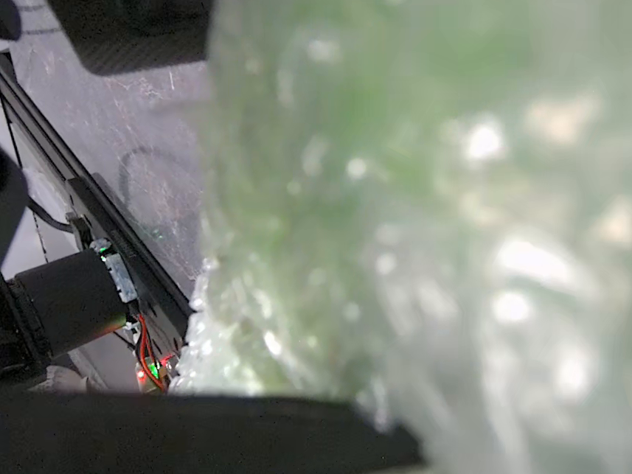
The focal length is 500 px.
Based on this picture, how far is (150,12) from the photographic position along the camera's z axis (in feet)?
0.380

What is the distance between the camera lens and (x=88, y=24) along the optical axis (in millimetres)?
115

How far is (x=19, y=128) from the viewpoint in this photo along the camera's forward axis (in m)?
0.607

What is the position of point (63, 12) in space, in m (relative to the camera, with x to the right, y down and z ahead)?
(-0.049, -0.043, 0.115)

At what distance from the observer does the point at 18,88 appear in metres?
0.574

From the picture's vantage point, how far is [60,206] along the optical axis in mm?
559

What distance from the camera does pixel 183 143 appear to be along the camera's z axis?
0.290 m

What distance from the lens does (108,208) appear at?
45.0cm

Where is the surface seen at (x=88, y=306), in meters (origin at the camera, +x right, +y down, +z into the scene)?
(-0.153, 0.045, 0.412)

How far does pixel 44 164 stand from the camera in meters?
0.568

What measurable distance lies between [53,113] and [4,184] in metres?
0.432

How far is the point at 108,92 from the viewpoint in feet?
1.190

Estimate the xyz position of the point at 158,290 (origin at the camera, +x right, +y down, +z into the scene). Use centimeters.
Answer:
(-10.5, 3.4, 40.0)
